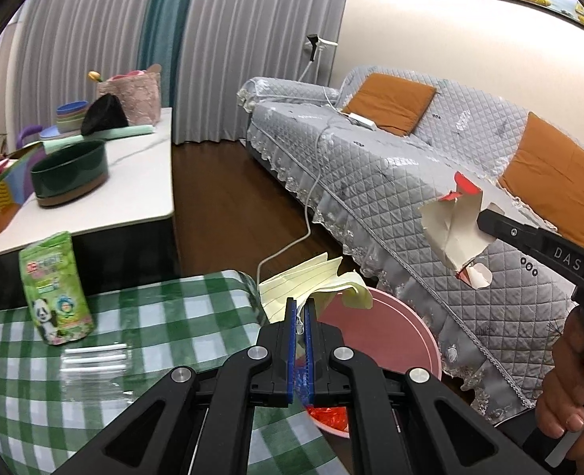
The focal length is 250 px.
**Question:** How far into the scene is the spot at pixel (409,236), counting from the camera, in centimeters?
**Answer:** 56.6 cm

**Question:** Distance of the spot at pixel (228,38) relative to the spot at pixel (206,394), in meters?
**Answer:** 2.190 m

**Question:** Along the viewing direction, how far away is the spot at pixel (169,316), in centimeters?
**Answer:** 25.0 cm

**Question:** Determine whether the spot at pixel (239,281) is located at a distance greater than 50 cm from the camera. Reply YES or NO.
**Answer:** NO

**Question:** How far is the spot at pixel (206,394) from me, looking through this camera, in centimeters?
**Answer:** 6.3 cm

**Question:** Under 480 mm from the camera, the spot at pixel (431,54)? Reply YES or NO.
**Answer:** NO

